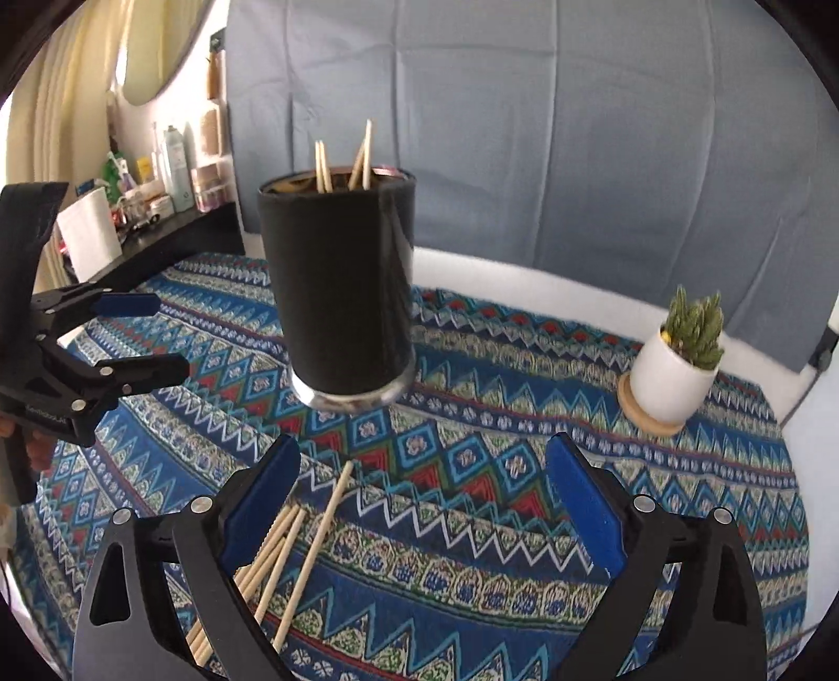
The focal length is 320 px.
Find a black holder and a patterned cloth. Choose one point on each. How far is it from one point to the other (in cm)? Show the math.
Black holder: pixel (341, 293), depth ≈ 19.0 cm
Patterned cloth: pixel (472, 471), depth ≈ 20.6 cm
Gap in the image plane ≈ 14.3 cm
Depth gap = 20.6 - 19.0 = 1.6 cm
Distance = √(gap in the image plane² + depth gap²) = √(14.3² + 1.6²) = 14.4 cm
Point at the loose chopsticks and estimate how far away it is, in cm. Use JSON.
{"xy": [310, 561], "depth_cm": 15.0}
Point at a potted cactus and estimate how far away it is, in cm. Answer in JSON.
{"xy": [676, 361], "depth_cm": 19.0}
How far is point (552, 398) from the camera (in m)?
0.259
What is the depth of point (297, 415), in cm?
24.2
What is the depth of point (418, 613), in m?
0.133
